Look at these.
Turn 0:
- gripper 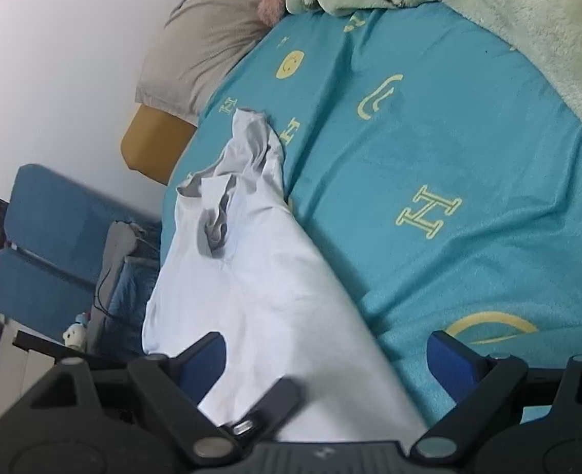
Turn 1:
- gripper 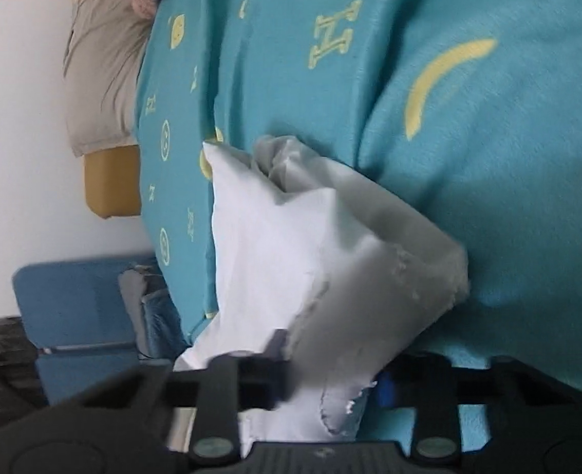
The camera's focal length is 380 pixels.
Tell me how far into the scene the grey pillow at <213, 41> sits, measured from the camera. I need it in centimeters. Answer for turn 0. around 93.3cm
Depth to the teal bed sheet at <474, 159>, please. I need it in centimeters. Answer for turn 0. around 28.4cm
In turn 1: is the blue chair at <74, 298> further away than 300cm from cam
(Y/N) N
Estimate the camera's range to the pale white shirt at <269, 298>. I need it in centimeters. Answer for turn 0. around 38.1cm
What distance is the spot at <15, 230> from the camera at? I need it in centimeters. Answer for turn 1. around 112.6cm
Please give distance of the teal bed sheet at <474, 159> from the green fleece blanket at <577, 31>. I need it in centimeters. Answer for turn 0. around 15.2cm
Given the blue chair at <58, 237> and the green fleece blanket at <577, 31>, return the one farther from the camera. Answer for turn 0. the blue chair
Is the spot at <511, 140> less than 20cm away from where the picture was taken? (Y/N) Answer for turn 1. Y
